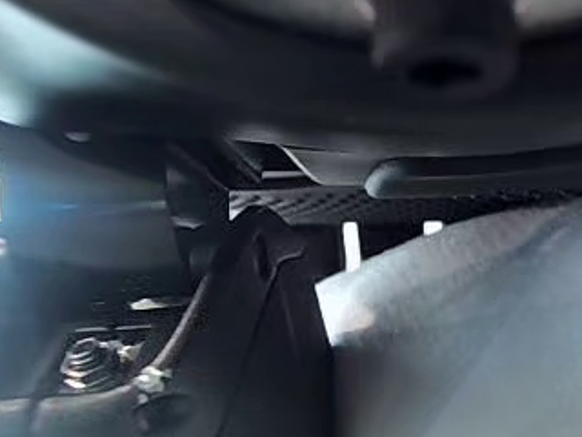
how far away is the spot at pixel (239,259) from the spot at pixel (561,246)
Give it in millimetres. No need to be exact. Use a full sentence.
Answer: Measured in 3D, the distance from the spot at pixel (561,246) to the spot at pixel (239,259) is 52 mm.
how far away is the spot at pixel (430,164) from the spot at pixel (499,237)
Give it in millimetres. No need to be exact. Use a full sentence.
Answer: Measured in 3D, the distance from the spot at pixel (499,237) to the spot at pixel (430,164) is 36 mm.
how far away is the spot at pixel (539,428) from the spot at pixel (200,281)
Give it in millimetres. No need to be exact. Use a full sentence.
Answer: Measured in 3D, the distance from the spot at pixel (200,281) to the spot at pixel (539,428) is 49 mm.
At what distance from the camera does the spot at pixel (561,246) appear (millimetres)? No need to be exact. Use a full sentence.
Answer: From the viewpoint of this photo, the spot at pixel (561,246) is 82 mm away.
